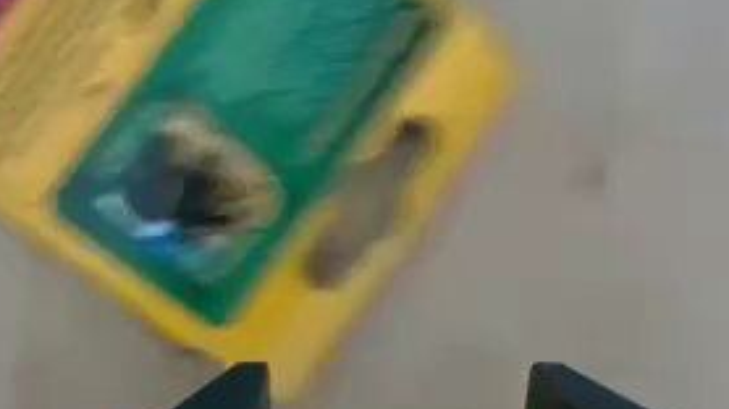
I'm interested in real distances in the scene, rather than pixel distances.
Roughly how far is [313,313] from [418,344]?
2.1cm

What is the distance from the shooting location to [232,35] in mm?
138

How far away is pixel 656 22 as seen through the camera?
0.516 feet

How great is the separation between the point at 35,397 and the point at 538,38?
4.18 inches

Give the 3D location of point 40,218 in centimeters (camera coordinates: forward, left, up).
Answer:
(13.2, 5.2, -0.2)

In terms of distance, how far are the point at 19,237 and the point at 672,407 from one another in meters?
0.118

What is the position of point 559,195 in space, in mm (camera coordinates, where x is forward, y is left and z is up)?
(152, -34, 1)

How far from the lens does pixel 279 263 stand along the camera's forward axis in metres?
0.137

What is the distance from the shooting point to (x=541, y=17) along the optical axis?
0.154m

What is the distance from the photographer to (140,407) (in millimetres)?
139

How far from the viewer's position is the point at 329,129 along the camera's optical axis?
0.140m

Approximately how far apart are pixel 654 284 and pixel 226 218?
0.252 ft

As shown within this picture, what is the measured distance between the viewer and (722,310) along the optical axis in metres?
0.155

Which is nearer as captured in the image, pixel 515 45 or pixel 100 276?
pixel 100 276

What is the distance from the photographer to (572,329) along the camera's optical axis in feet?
0.496

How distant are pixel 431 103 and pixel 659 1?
4.7 cm

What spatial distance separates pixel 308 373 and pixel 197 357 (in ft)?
0.062

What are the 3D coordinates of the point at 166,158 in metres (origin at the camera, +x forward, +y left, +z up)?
(0.135, 0.032, 0.007)

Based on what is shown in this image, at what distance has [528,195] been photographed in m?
0.151
